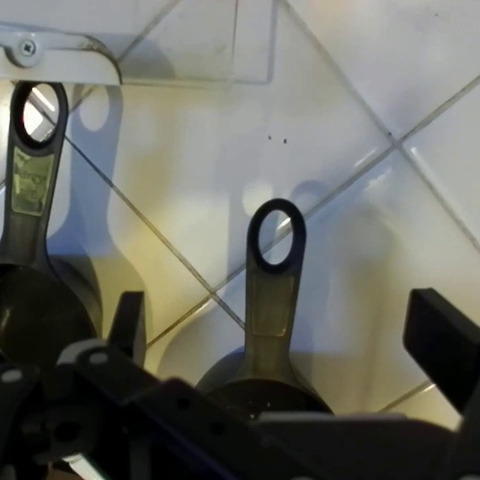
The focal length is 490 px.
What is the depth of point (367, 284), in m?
0.234
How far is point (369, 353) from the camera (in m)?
0.247
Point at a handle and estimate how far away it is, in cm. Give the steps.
Pixel: (31, 154)
Edges: (6, 172), (56, 177)
Size in the image = sqrt((56 - 6)**2 + (177 - 172)**2) = 50 px
True size ~ 2.0 cm
Distance = focal length * true size / size in the image = 490 * 2.0 / 50 = 19.6 cm
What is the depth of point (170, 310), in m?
0.246
